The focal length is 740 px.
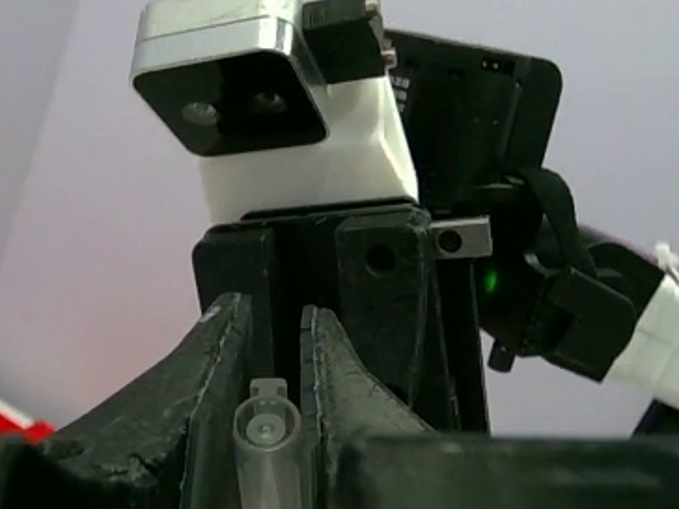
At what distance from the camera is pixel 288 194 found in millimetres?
203

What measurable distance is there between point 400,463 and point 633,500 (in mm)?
10

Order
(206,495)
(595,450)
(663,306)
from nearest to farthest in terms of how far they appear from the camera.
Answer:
(595,450) < (206,495) < (663,306)

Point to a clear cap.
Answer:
(267, 481)

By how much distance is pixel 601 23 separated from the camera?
706 millimetres

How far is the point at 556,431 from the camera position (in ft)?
2.515

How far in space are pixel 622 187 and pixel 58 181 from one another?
66.5cm

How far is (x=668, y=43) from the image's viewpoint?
69.1 centimetres

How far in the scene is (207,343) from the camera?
0.119m

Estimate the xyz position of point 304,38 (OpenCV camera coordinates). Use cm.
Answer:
(-0.8, -5.2, 17.4)

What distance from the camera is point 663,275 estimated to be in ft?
0.928

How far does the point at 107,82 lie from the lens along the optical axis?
88.4cm

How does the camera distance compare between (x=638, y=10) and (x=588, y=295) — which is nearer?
(x=588, y=295)

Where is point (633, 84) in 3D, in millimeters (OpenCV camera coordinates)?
(279, -162, 704)

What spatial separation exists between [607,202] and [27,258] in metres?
0.712

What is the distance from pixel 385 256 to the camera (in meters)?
0.183

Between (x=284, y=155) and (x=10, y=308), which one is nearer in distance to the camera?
(x=284, y=155)
